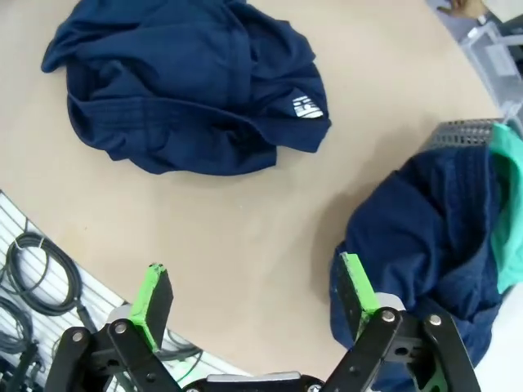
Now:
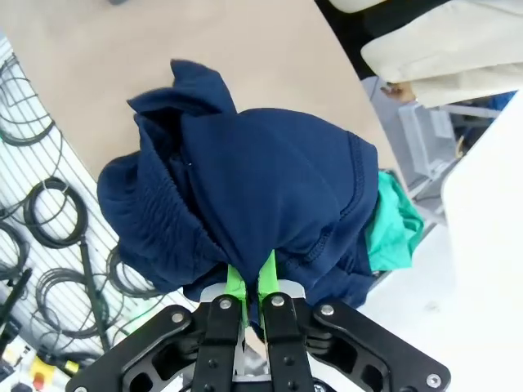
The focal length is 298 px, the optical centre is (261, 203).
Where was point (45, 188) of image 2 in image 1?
[19, 247]
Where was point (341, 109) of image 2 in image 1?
[402, 33]
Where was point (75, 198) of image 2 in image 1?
[57, 252]
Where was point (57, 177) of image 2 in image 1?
[31, 231]
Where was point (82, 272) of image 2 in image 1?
hidden
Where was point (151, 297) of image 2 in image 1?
[187, 357]
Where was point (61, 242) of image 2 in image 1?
[58, 307]
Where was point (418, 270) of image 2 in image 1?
hidden
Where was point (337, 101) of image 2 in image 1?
[390, 22]
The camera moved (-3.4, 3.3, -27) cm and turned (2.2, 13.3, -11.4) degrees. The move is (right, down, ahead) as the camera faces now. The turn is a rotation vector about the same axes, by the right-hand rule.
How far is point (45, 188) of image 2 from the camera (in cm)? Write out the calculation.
In image 1: (19, 247)
Lens distortion: too large to triangulate
Estimated depth ≈ 58.5 cm
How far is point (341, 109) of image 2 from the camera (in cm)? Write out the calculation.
In image 1: (402, 33)
Lens distortion: too large to triangulate
Estimated depth ≈ 63.9 cm
